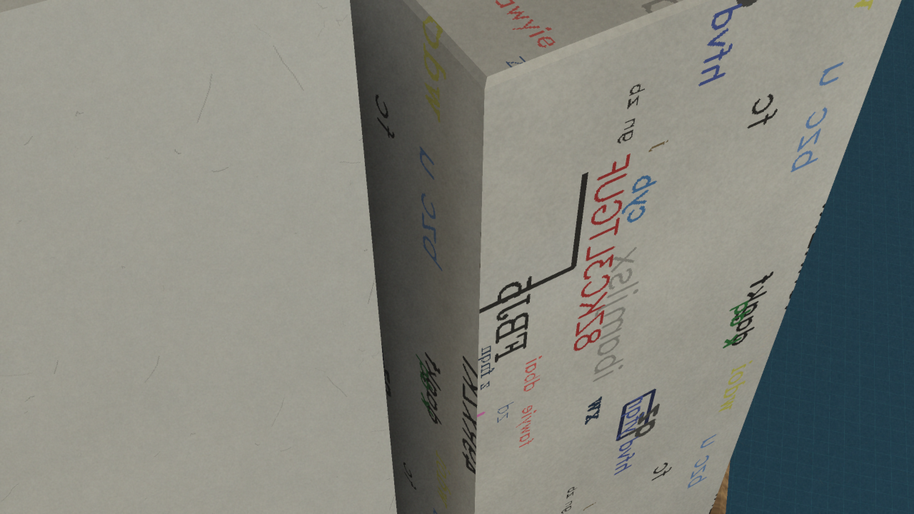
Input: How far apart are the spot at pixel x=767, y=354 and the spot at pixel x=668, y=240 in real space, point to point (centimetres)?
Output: 6.2 centimetres
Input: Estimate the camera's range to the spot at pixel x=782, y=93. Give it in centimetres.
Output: 14.8 centimetres
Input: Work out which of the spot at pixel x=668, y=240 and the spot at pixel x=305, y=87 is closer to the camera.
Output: the spot at pixel x=305, y=87
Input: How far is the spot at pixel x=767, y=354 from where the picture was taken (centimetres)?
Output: 20.9 centimetres
